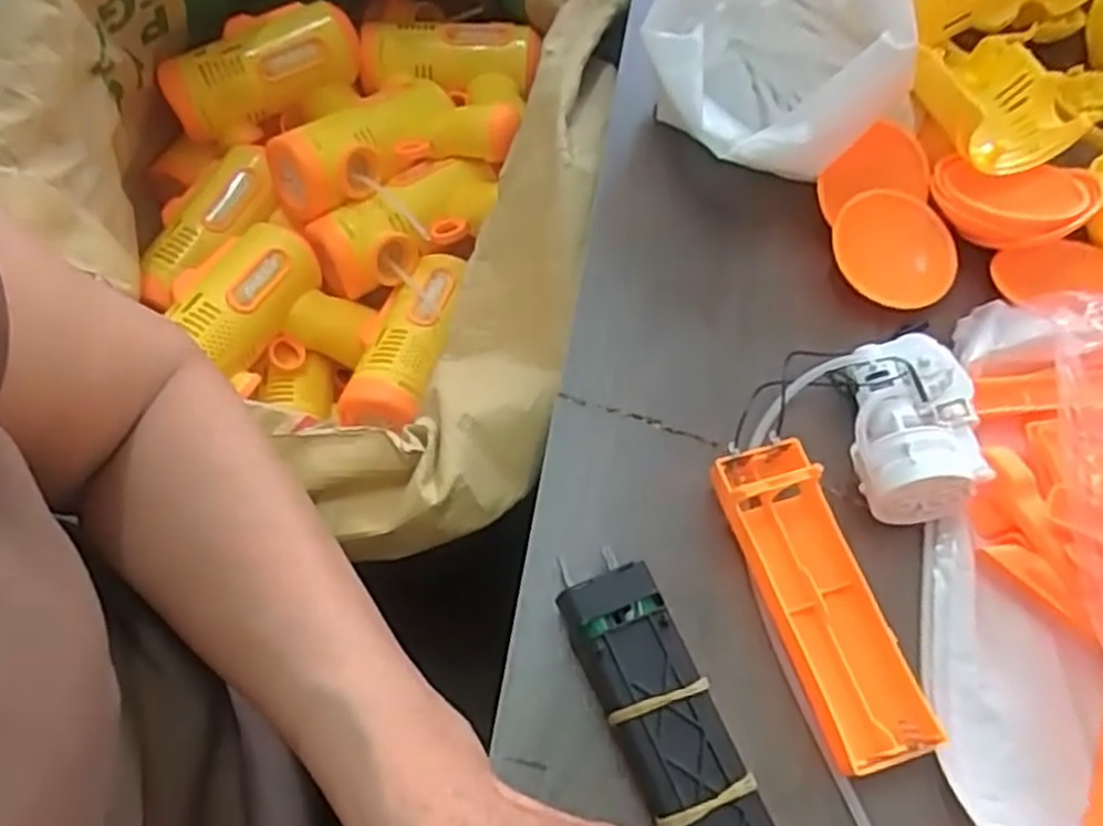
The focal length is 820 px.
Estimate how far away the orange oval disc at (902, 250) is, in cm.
35.1
